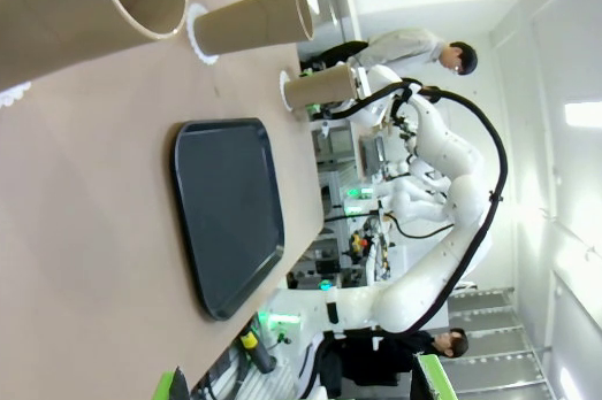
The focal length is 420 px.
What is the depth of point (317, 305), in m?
1.050
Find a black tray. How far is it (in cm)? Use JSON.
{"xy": [227, 194], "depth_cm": 61.4}
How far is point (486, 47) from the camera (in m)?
4.249
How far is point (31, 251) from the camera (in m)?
0.282
